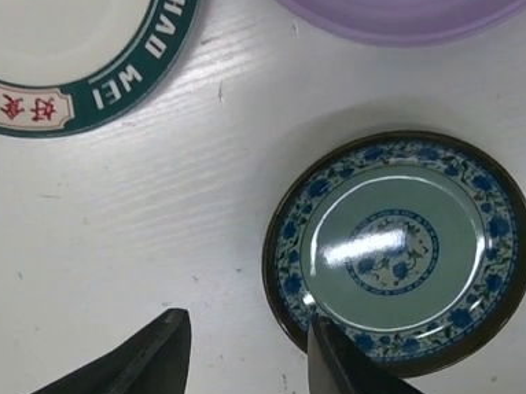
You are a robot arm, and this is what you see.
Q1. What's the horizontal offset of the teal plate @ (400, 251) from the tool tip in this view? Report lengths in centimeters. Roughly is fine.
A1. 8 cm to the right.

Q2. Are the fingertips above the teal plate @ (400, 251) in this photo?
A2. No.

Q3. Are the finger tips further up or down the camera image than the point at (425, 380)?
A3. Up.

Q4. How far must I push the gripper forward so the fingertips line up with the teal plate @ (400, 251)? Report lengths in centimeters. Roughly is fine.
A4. Roughly 12 cm.

